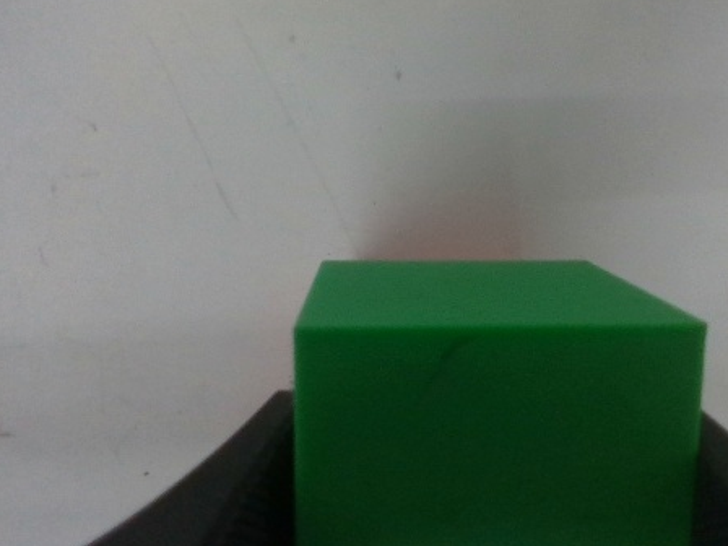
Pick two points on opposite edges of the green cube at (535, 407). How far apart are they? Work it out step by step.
Real size ≈ 5.6 cm
Opposite edges: (296, 407), (699, 407)
Apparent size = 699 - 296 = 403 px
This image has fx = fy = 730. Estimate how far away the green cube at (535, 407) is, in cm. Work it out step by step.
Depth = focal length * real size / apparent size = 730 * 5.6 / 403 = 10.1 cm
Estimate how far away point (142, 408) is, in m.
0.205
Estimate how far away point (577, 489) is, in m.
0.105
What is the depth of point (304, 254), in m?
0.203
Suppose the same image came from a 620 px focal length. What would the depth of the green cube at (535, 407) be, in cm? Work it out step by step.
Depth = focal length * real size / apparent size = 620 * 5.6 / 403 = 8.6 cm
